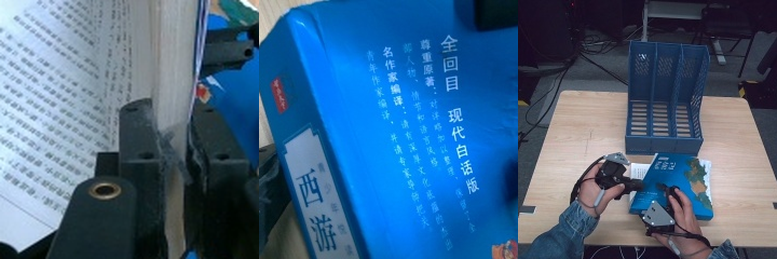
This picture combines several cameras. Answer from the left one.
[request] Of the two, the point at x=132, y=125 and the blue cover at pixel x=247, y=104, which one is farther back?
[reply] the blue cover at pixel x=247, y=104
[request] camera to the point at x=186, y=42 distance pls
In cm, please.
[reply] 9.6 centimeters
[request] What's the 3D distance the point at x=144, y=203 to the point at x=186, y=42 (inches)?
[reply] 1.6 inches
